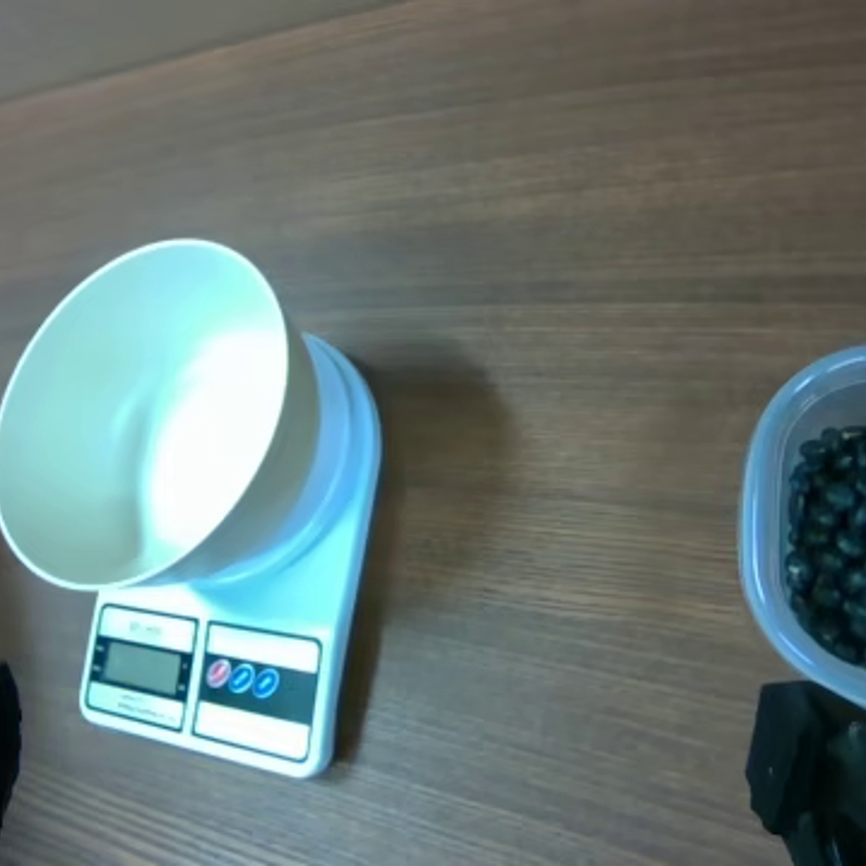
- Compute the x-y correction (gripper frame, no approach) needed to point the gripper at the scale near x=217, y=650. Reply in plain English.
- To line the gripper up with the scale near x=217, y=650 in its own frame, it should move 9.1 cm to the left and 18.6 cm down.
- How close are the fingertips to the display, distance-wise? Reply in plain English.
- The display is located 34.2 cm from the end effector's fingertips.
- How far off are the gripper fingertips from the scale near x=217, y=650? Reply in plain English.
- Measured at the fingertips, my distance to the scale is 31.1 cm.
